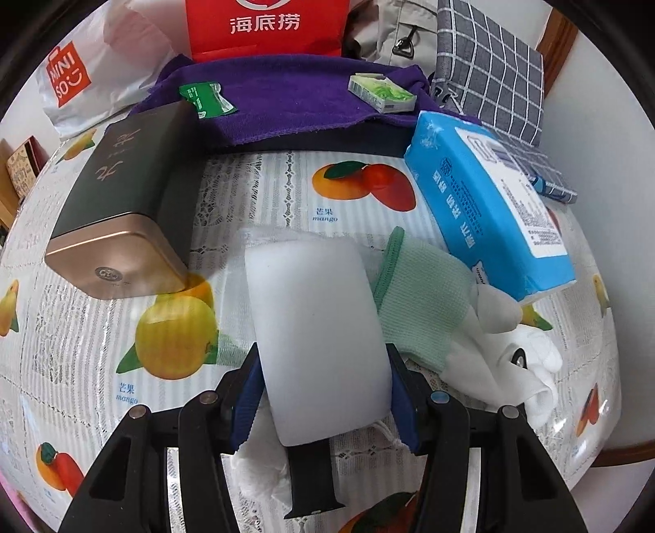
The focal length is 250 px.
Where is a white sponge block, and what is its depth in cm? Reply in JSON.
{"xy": [326, 369], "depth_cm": 9.4}
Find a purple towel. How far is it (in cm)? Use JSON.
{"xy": [281, 95], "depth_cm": 22.9}
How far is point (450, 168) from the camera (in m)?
0.143
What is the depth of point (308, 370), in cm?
9.3
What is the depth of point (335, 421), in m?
0.093
